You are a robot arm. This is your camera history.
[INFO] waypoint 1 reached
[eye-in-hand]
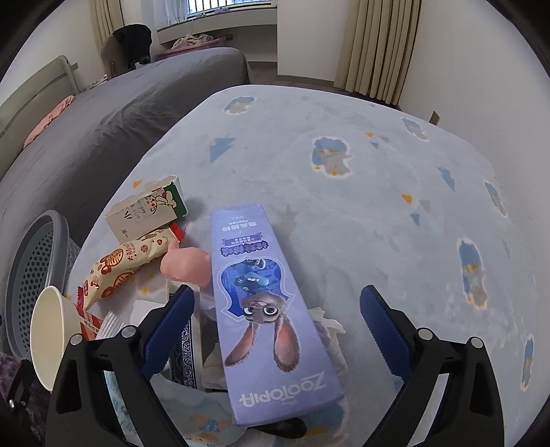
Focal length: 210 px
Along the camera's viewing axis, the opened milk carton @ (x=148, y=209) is 171 millimetres out.
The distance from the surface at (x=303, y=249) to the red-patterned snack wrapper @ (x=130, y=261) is 153 millimetres.
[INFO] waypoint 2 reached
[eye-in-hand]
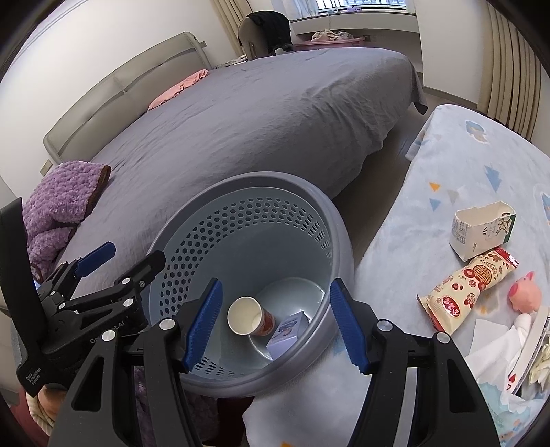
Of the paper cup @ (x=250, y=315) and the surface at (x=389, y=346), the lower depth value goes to the surface at (x=389, y=346).
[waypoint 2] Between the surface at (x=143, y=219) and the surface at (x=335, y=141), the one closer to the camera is the surface at (x=143, y=219).
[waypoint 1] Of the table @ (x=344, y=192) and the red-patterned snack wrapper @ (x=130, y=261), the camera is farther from the table.
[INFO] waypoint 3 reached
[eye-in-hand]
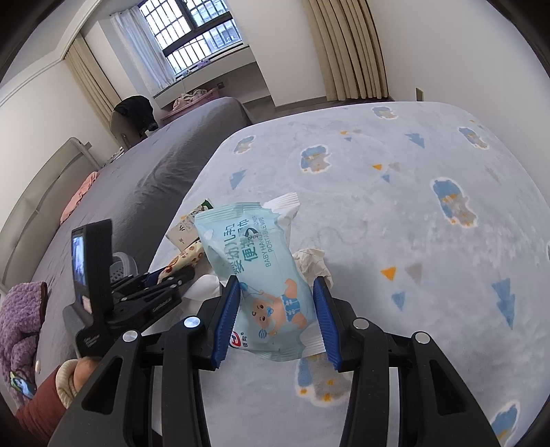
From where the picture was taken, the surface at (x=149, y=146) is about 910 millimetres away.
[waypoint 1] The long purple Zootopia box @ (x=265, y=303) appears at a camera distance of 98 millimetres.
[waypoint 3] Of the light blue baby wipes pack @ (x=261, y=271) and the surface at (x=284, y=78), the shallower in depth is the light blue baby wipes pack @ (x=261, y=271).
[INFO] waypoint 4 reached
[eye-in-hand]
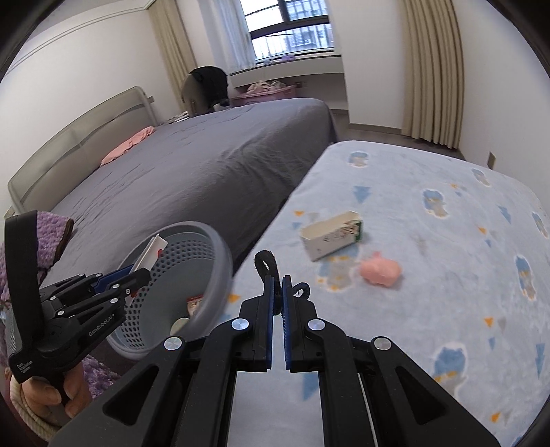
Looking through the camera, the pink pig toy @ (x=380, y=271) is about 216 millimetres away.
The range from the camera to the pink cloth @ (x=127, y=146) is 1527 millimetres.
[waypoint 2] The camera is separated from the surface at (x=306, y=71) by 526 millimetres.
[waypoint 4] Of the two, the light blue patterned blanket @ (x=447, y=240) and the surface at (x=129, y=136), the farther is the surface at (x=129, y=136).
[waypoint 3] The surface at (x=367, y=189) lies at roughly 261 millimetres from the camera.
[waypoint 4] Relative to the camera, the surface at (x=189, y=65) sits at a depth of 1809 millimetres.
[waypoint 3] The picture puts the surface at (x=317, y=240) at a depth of 242 millimetres.
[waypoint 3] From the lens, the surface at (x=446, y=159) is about 242 millimetres away.
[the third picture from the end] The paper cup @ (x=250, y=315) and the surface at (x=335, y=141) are 426 millimetres apart.
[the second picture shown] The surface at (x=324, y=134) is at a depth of 429 millimetres.
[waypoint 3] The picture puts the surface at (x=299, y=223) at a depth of 265 millimetres.
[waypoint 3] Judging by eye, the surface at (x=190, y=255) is 257 millimetres from the camera.
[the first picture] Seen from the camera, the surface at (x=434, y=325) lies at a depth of 140 millimetres.
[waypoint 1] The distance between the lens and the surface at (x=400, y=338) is 64 millimetres.
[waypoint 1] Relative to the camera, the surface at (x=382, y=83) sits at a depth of 1160 millimetres.
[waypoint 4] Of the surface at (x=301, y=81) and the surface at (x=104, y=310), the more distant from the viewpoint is the surface at (x=301, y=81).
